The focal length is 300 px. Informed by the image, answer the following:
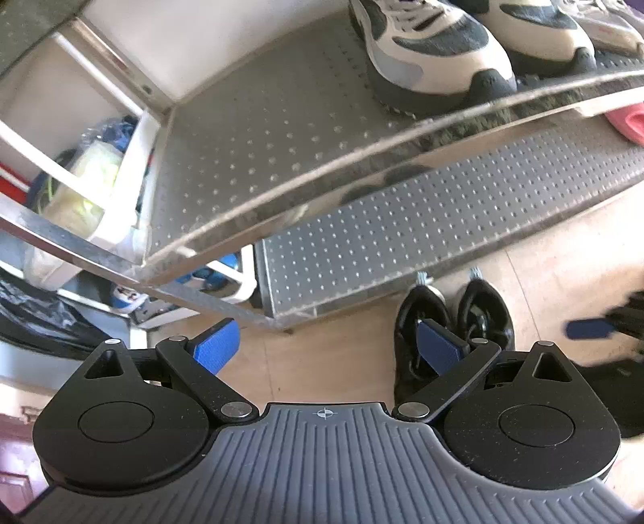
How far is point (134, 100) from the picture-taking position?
1.099 feet

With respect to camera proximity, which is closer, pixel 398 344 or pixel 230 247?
pixel 230 247

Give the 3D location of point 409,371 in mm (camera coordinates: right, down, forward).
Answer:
(104, 150, 350)

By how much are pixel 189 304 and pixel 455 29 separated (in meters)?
0.36

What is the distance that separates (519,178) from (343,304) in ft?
1.16

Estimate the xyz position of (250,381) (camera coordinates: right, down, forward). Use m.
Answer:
(-0.143, 0.241, 0.514)

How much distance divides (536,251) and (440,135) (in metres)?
0.35

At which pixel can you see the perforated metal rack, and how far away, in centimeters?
[403, 226], 46.0 centimeters

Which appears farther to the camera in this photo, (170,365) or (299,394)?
(299,394)

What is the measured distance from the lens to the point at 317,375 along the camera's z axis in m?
0.47

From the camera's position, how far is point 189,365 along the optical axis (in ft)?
0.26

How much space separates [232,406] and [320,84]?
10.91 inches

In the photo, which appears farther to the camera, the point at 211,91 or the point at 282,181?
the point at 211,91

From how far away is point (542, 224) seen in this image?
0.37 metres

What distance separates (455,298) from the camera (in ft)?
1.34

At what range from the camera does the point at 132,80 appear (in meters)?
0.32

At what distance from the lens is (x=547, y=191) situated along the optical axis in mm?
380

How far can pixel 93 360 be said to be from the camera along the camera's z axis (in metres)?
0.07
